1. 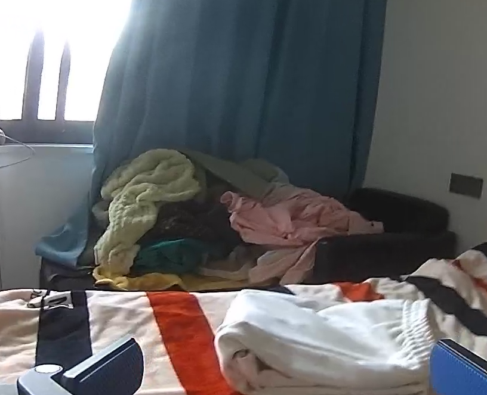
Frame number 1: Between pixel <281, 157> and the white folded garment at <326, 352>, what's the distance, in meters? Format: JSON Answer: {"result_m": 1.67}
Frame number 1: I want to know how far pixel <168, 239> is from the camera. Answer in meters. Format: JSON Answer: {"result_m": 1.53}
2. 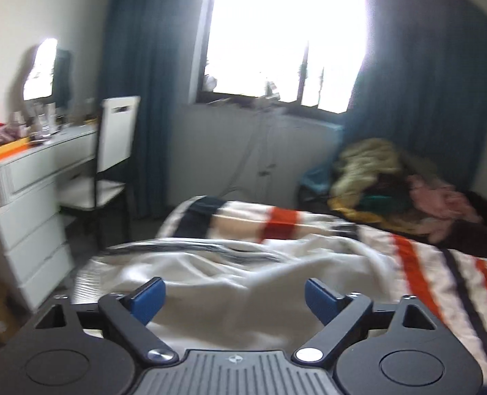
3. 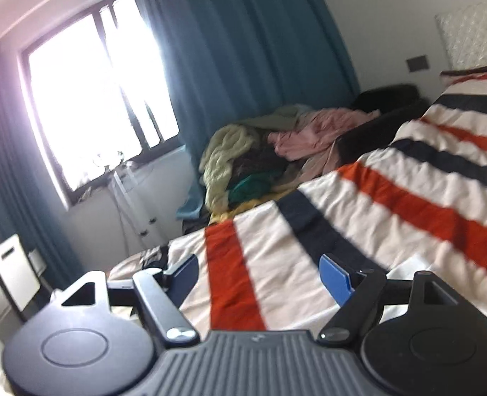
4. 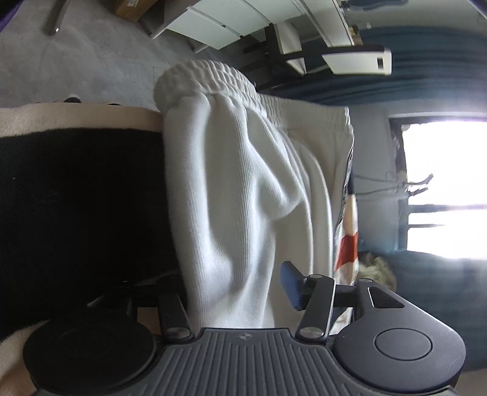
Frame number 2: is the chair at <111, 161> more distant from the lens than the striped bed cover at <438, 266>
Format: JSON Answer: {"result": true}
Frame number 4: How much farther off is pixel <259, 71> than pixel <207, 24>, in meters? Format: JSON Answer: {"result_m": 0.77}
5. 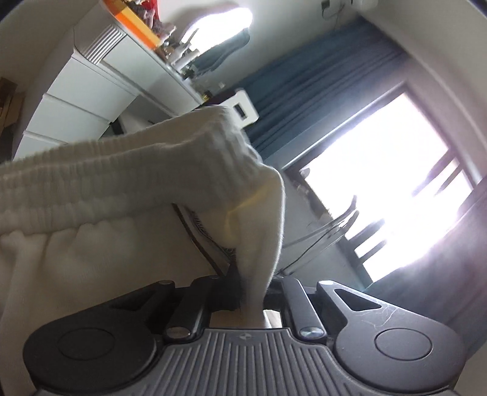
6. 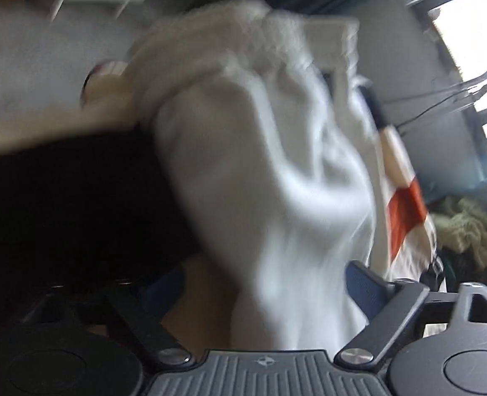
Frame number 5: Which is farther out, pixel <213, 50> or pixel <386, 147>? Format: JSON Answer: {"result": "pixel <386, 147>"}
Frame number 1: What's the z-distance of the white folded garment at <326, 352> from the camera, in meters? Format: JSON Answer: {"result_m": 0.60}
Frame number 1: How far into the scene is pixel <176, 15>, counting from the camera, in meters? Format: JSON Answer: {"result_m": 1.83}
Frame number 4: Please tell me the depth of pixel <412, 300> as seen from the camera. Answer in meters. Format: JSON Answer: {"result_m": 1.45}
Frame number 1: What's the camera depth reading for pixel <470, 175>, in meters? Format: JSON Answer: {"result_m": 1.81}
